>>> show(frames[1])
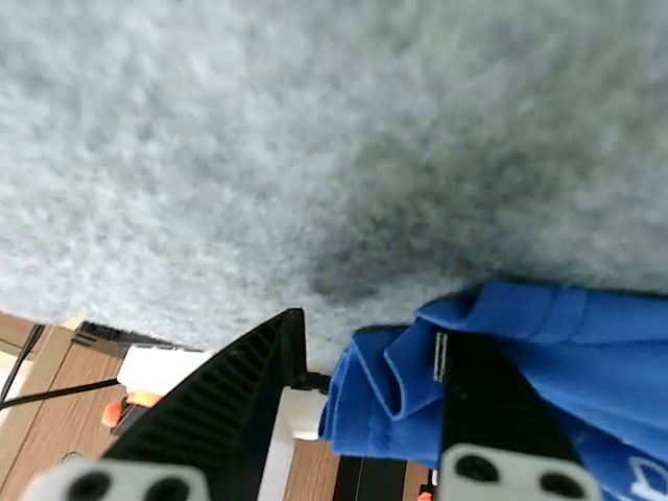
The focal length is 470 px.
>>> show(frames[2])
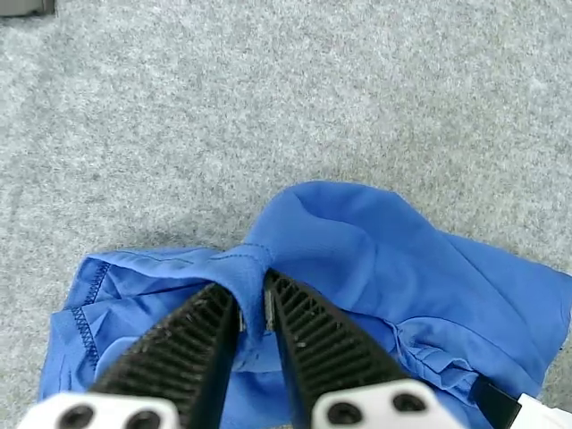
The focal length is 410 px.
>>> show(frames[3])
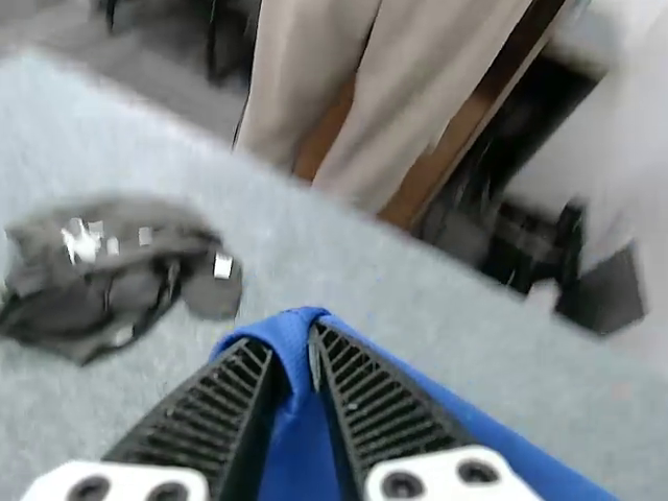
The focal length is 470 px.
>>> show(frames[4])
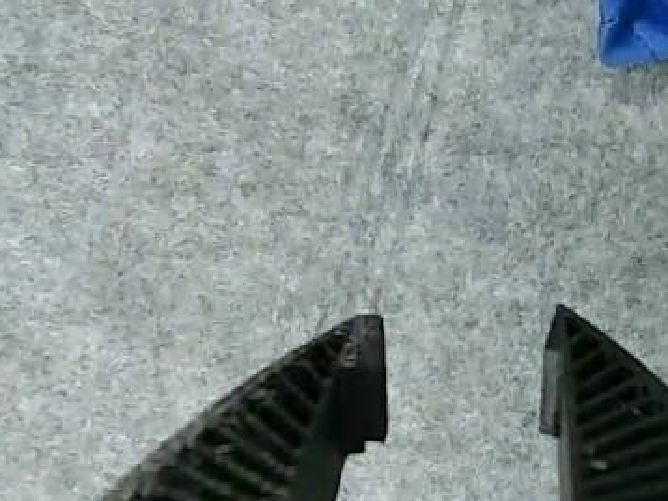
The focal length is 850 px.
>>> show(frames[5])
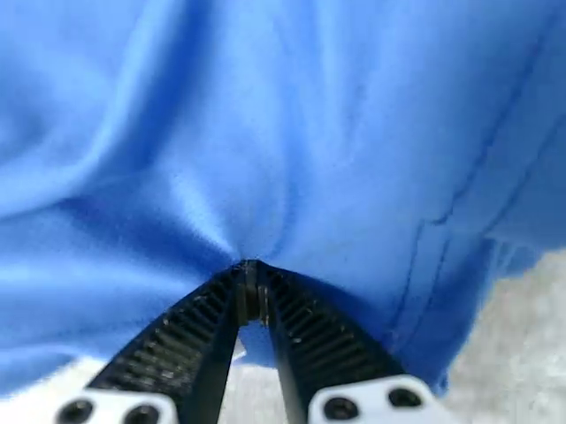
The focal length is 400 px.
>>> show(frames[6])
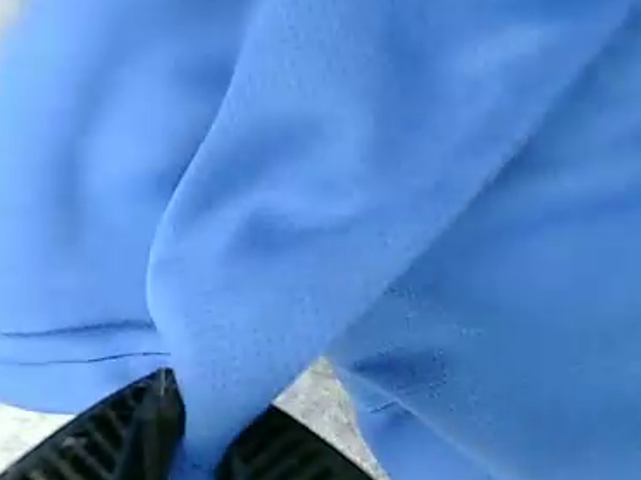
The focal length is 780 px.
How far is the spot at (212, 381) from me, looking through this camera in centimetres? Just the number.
12.3
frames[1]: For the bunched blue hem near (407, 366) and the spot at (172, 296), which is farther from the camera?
spot at (172, 296)
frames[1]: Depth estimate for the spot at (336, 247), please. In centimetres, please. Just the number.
11.1
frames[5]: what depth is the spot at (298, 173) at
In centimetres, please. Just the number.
10.8
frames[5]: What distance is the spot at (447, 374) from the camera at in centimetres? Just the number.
13.2
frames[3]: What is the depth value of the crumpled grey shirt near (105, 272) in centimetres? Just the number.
38.7
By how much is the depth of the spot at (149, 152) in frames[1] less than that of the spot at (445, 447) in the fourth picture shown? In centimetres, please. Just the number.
13.4
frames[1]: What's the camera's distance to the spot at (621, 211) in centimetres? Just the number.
8.3
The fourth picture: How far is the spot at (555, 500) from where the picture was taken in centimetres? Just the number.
21.7
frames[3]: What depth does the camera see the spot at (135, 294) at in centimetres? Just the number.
39.3
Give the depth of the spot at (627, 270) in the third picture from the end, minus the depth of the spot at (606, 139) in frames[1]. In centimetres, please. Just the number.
14.0
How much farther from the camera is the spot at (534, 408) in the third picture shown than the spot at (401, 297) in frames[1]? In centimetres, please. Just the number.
31.4
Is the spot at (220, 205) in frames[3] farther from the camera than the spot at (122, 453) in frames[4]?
Yep.
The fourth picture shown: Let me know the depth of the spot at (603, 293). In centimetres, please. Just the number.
21.2
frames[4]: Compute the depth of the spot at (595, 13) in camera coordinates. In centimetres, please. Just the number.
20.8
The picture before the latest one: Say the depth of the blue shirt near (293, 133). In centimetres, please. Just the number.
10.4
